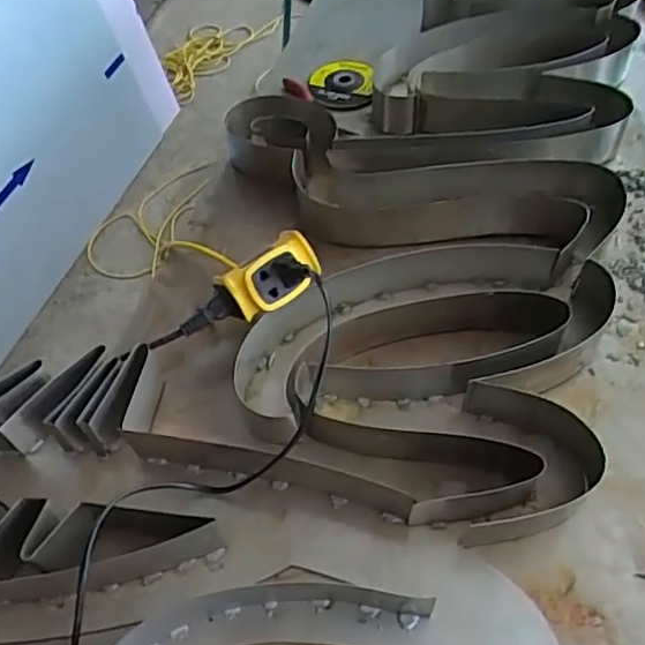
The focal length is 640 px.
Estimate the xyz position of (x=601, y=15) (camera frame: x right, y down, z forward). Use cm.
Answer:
(34.8, -38.3, 82.2)

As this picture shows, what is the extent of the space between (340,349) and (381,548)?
176mm

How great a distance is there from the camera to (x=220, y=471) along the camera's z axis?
0.516 metres

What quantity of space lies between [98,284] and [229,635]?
136.4cm

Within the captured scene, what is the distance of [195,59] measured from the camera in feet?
7.632

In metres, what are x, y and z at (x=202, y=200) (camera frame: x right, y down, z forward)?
(-0.141, -0.143, 0.753)

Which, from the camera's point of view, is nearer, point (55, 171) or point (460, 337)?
point (460, 337)

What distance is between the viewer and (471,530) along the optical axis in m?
0.471

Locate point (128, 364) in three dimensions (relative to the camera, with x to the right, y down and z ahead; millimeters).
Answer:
(-162, 35, 532)

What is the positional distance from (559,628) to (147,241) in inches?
60.33

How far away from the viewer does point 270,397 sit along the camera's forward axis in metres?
0.562

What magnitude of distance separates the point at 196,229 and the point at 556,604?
49.3 centimetres

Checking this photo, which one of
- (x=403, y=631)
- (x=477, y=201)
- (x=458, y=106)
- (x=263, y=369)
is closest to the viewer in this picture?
(x=403, y=631)

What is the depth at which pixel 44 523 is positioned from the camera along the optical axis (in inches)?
17.60

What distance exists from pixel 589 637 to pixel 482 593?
72 mm

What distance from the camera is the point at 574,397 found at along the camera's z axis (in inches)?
21.33

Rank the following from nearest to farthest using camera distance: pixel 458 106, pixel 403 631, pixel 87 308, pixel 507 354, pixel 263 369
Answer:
pixel 403 631 < pixel 507 354 < pixel 263 369 < pixel 458 106 < pixel 87 308

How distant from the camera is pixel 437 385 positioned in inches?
21.00

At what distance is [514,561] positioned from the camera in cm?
46.1

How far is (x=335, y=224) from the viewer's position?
64.4 cm

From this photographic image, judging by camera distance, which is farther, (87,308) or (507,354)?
(87,308)

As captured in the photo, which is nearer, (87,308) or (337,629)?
(337,629)

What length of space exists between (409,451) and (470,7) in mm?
694
